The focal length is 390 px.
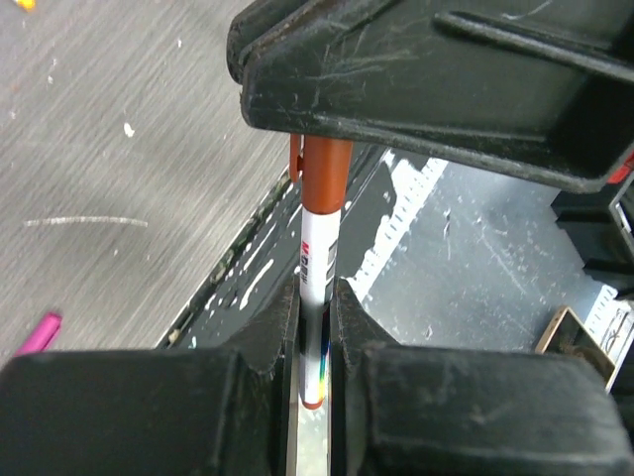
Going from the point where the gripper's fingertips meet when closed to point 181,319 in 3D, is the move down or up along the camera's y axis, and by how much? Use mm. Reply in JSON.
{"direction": "down", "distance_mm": 49}

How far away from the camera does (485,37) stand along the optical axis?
0.245 ft

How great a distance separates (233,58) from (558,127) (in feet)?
0.24

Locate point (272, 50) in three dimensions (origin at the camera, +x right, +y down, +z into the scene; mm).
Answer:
(-8, -34, 69)

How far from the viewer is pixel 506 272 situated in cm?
46.1

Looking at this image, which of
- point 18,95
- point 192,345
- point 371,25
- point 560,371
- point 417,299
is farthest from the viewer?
point 417,299

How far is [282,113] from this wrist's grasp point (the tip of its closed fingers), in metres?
0.08

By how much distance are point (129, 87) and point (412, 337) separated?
0.35 m

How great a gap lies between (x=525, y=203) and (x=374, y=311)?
9.43 inches

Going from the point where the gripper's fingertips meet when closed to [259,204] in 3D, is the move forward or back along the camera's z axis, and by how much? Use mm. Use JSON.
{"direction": "forward", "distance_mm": 189}

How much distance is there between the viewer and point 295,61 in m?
0.07

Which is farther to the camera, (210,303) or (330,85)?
(210,303)

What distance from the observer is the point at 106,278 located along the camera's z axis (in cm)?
29.1

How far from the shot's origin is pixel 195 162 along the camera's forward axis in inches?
12.31

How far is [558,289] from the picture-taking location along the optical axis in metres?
0.49

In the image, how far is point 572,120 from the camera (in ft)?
0.28

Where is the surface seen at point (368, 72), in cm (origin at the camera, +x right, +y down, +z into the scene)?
(1.0, -3.3, 7.6)

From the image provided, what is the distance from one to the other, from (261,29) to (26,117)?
0.881 feet

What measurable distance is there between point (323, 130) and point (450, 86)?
0.03 metres

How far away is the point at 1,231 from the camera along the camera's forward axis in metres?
0.26

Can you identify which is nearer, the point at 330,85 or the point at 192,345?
the point at 330,85

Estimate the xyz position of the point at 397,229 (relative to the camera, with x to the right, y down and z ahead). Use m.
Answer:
(0.083, -0.010, 0.400)

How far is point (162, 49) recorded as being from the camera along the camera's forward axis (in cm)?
29.6

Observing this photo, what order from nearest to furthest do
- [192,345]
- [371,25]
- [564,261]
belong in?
[371,25], [192,345], [564,261]

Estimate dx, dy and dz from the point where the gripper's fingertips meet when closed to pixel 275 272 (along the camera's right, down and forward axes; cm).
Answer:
(-3.5, 1.2, 19.9)

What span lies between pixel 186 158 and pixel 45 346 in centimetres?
17.1

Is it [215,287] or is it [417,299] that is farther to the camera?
[417,299]
